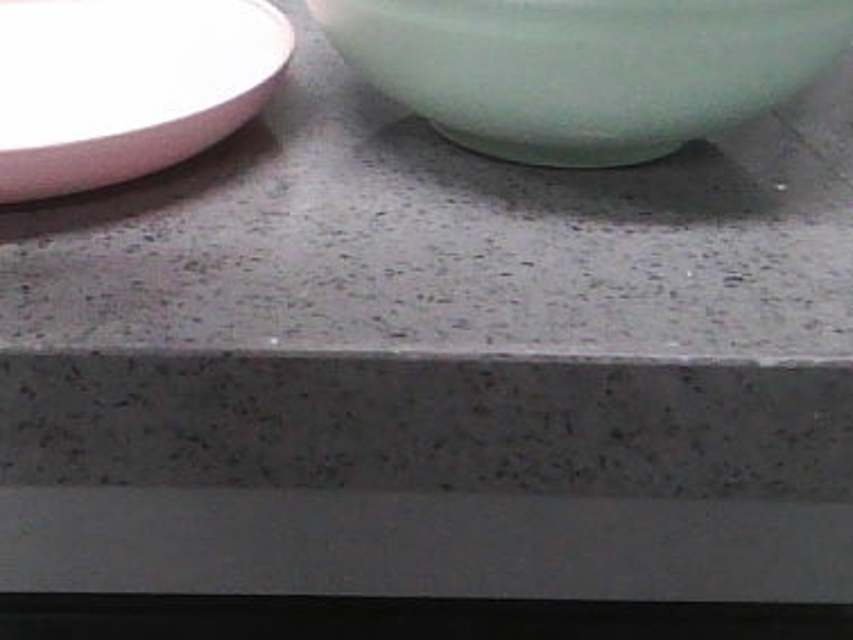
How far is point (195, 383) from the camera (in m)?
0.255
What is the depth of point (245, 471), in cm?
26.3
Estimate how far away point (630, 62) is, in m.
0.278
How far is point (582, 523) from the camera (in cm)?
29.3
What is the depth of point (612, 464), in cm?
26.0
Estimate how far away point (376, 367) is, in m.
0.251
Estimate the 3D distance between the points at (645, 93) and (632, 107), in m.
0.005
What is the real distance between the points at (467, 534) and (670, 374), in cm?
7.7
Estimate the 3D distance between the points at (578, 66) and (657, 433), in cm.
9.1
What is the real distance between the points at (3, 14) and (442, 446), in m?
0.281
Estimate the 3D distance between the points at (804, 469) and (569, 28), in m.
0.117
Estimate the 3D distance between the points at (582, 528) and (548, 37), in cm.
12.9
